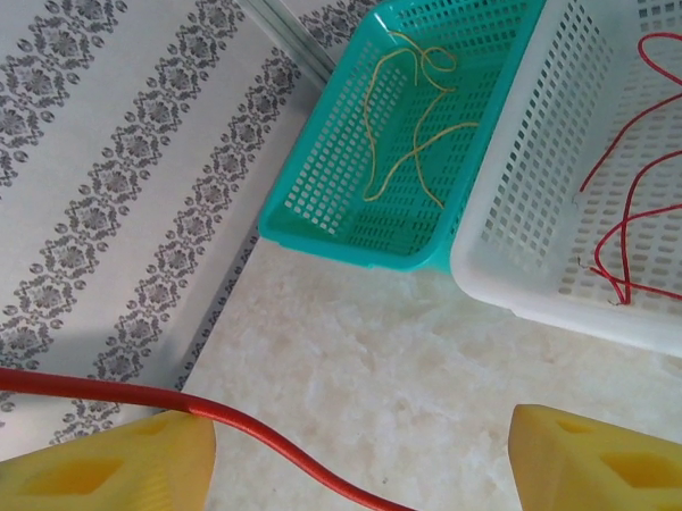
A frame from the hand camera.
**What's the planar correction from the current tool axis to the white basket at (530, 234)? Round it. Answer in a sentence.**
In the end effector's frame, pointing the fingers straight at the white basket at (530, 234) calls for a shift of 6 in to the right and 3 in down.

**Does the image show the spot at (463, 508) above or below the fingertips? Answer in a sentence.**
In the image, the spot at (463, 508) is below the fingertips.

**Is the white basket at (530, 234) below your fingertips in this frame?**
No.

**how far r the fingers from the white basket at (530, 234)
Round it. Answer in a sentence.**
The straight-line distance between the gripper tips and the white basket is 13 in.

